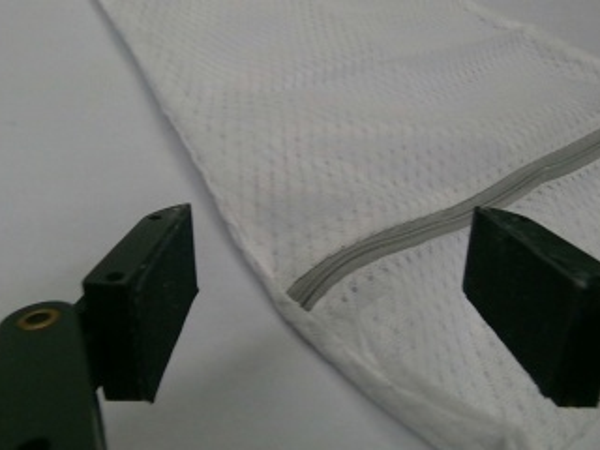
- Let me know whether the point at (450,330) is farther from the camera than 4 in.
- yes
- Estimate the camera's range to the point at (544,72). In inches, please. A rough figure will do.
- 12 in
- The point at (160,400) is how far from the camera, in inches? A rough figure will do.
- 5 in
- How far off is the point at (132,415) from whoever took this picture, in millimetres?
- 121 mm
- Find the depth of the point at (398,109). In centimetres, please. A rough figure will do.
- 24 cm
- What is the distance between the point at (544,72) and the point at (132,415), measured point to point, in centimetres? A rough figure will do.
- 33 cm
